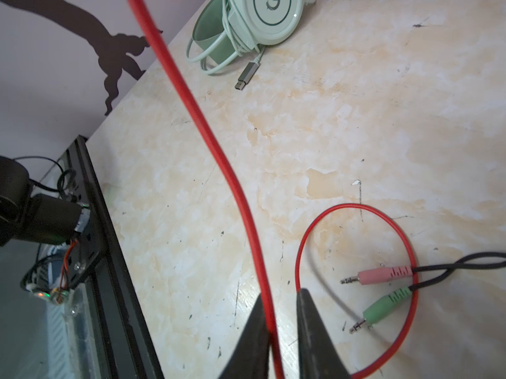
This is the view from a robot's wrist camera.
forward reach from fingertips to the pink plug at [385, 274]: 44 mm
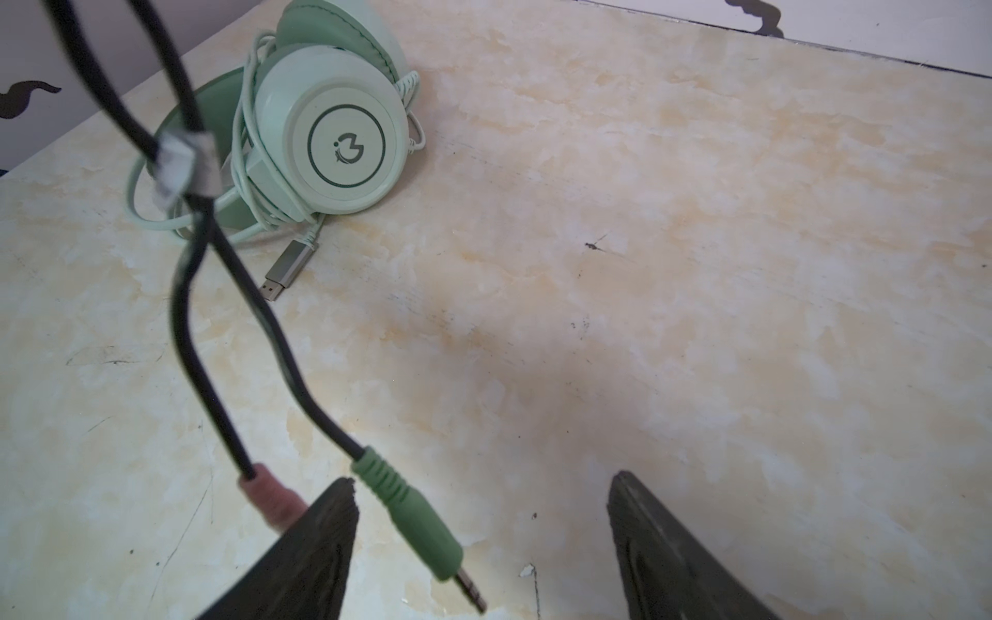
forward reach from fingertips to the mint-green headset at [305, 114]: 166 mm
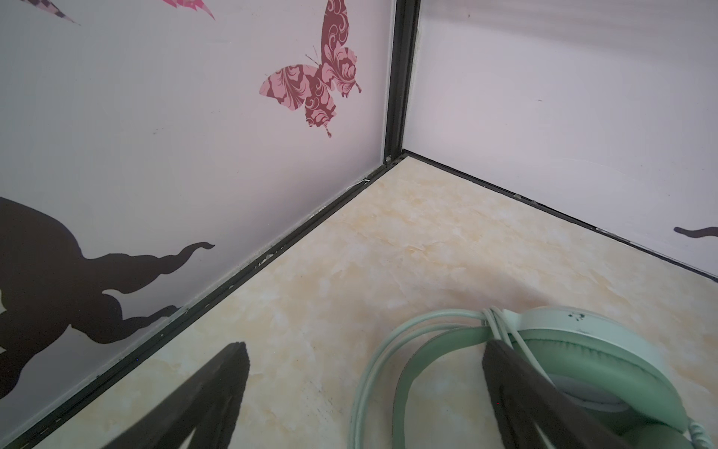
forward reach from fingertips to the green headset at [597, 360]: 41 mm
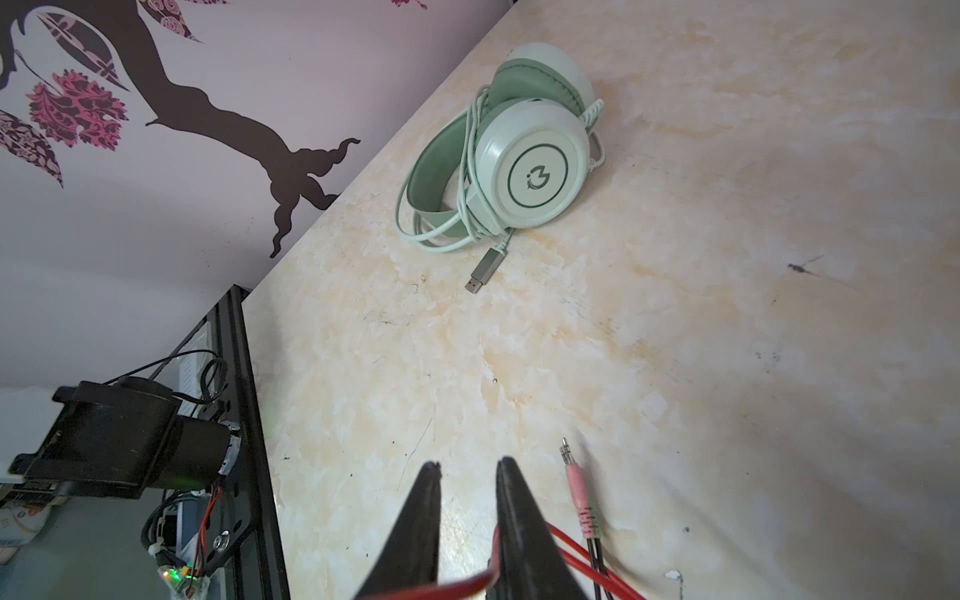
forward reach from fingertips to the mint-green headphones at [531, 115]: 213 mm
